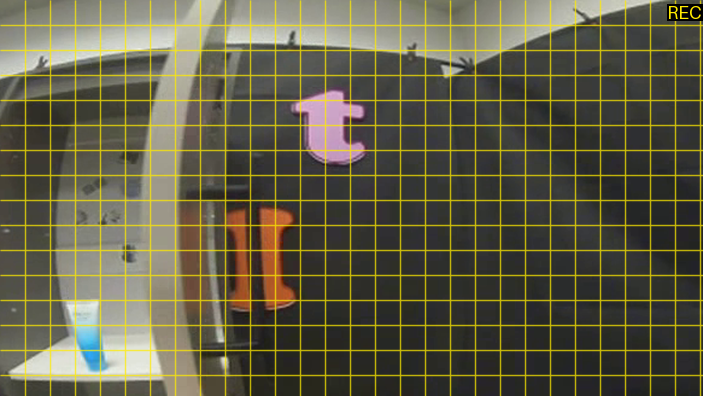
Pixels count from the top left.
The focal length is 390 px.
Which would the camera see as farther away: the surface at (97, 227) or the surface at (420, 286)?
the surface at (420, 286)
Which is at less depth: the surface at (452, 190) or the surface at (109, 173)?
the surface at (109, 173)
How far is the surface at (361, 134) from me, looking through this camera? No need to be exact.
approx. 1.15 meters
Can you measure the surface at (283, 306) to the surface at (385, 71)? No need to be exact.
approx. 0.89 meters
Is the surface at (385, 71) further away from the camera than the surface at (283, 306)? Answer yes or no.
yes
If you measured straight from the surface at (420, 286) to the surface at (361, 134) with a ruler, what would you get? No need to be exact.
approx. 0.53 meters
